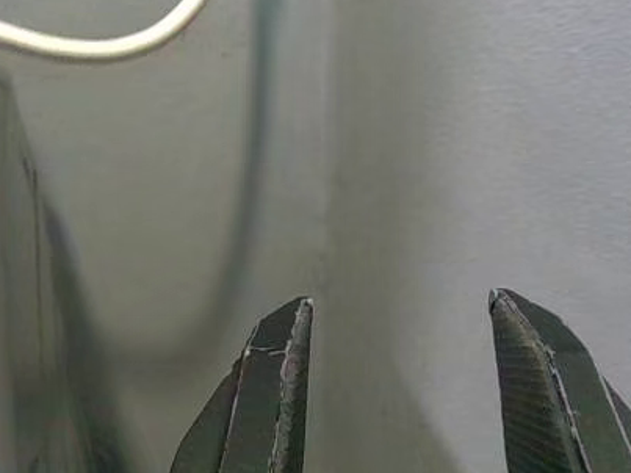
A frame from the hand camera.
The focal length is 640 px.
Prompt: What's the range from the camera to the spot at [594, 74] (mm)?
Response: Around 372 millimeters

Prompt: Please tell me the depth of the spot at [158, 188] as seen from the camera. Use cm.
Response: Around 73.1 centimeters

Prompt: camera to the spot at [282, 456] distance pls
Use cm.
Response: Around 7.7 centimeters

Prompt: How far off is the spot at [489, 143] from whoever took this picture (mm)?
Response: Around 476 millimeters

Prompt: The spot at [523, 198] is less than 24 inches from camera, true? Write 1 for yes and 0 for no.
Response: 1

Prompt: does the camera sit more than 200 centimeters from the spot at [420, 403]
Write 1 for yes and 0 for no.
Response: 0

